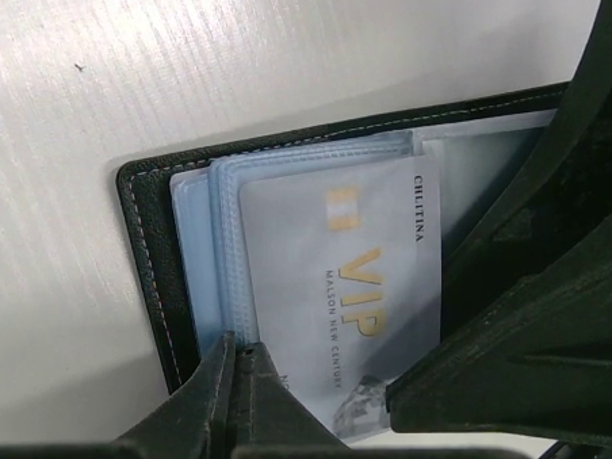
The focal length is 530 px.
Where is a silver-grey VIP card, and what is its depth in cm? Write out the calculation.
Pixel: (341, 241)
Endpoints: (257, 308), (439, 281)
Size in pixels = sqrt((439 - 257)**2 + (308 - 281)**2) = 184 px
True size ~ 5.3 cm
Distance = focal length * true size / size in pixels = 530 * 5.3 / 184 = 15.3 cm
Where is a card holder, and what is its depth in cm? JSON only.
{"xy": [144, 179], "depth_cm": 13.3}
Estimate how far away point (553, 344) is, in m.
0.13
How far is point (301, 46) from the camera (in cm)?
15.1
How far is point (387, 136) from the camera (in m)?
0.14
